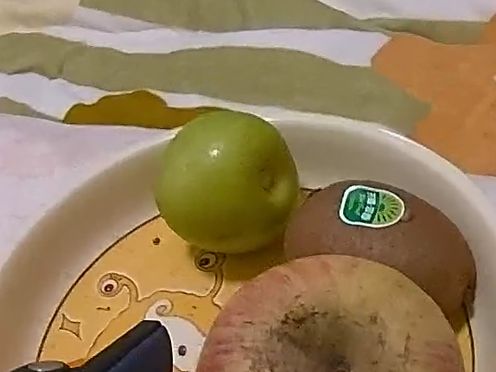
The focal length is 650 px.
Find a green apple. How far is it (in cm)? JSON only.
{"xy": [226, 189], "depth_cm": 22.5}
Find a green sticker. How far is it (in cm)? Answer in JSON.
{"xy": [365, 205], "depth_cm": 21.2}
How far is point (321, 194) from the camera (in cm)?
22.3
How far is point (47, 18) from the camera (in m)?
0.803
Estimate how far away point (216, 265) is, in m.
0.252
